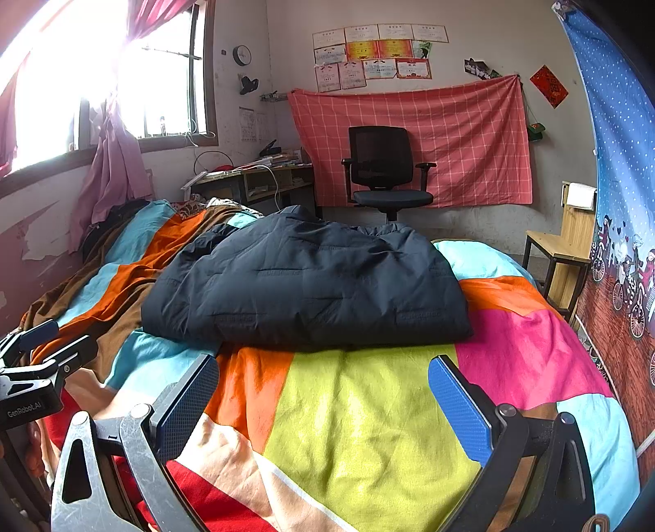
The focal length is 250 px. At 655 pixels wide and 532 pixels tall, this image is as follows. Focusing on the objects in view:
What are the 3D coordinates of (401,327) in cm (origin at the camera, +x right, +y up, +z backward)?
(9.3, -5.1, -28.5)

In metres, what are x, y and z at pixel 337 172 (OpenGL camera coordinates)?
(0.113, 0.864, -1.831)

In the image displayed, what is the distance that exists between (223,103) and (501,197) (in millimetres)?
2126

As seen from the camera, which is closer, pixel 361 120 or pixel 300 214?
pixel 300 214

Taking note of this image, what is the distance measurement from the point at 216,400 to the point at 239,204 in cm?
96.1

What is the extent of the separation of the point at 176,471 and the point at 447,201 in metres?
2.052

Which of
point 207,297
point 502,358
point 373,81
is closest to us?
point 502,358

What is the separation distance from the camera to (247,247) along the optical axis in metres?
0.389

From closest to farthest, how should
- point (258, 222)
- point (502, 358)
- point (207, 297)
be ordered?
1. point (502, 358)
2. point (207, 297)
3. point (258, 222)

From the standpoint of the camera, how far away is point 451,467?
6.56 inches

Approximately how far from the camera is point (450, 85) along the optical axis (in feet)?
4.224

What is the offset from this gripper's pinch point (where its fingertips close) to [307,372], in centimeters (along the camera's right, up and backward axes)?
(-2.0, -7.3, -17.1)

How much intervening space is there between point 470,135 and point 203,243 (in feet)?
6.318

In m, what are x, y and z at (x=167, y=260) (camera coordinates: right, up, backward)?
(-0.449, 0.070, -0.633)

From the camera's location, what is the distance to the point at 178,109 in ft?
3.400

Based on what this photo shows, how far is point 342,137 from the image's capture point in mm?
1691

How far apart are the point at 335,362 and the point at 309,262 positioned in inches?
5.27

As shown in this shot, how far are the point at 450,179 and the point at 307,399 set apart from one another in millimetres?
1897

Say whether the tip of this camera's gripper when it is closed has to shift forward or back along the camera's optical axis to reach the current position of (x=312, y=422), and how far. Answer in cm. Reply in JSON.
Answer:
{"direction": "forward", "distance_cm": 11.1}

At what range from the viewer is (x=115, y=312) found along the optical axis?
0.429 m

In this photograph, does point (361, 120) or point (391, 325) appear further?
point (361, 120)

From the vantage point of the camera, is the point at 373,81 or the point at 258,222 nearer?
the point at 258,222

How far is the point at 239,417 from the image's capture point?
0.265m

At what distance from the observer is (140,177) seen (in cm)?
80.4

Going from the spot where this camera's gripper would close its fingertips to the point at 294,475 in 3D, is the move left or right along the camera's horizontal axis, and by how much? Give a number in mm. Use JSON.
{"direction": "left", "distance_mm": 28}

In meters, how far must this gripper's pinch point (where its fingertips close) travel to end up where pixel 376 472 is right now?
0.156

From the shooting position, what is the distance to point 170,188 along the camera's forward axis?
1.026 meters
